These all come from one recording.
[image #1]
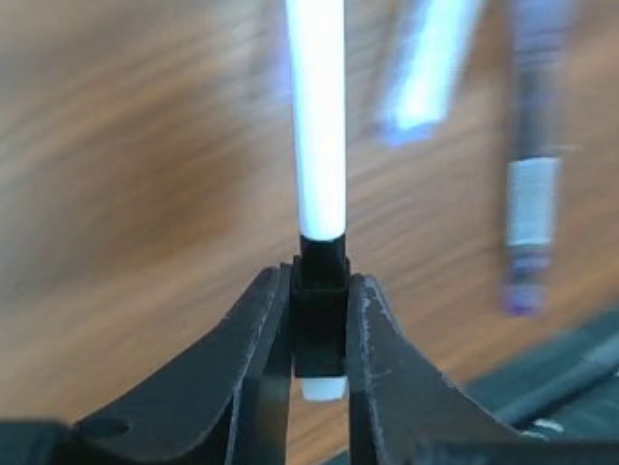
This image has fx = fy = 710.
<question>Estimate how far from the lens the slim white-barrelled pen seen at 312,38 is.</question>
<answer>11.0 centimeters</answer>
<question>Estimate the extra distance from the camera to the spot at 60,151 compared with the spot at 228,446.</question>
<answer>11.2 centimeters</answer>
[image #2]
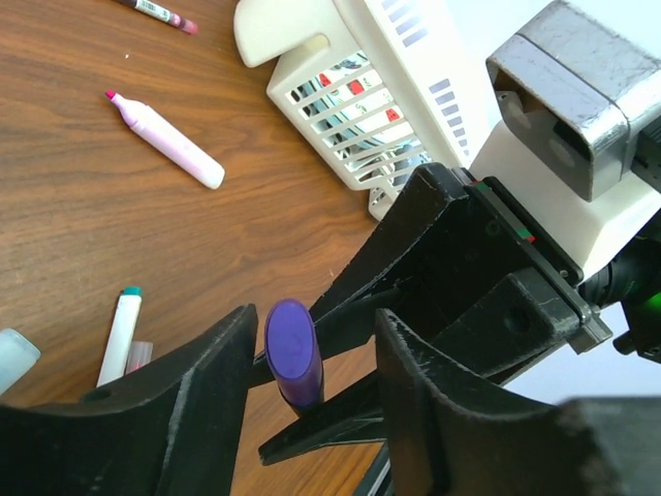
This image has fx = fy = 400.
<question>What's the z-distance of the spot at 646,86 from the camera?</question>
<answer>9.0 centimeters</answer>
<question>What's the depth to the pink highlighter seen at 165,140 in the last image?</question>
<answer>30.2 centimeters</answer>
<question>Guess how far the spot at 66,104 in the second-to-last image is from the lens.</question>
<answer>17.8 centimeters</answer>
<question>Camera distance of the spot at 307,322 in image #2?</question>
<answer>12.9 centimeters</answer>
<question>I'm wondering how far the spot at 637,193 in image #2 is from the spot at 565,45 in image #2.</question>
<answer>4.8 centimeters</answer>
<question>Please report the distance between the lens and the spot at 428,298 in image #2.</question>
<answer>17.5 centimeters</answer>
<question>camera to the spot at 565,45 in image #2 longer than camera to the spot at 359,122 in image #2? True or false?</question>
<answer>false</answer>
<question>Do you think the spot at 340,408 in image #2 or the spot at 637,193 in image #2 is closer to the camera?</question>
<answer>the spot at 637,193 in image #2</answer>
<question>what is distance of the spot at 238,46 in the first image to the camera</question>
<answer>18.4 centimeters</answer>
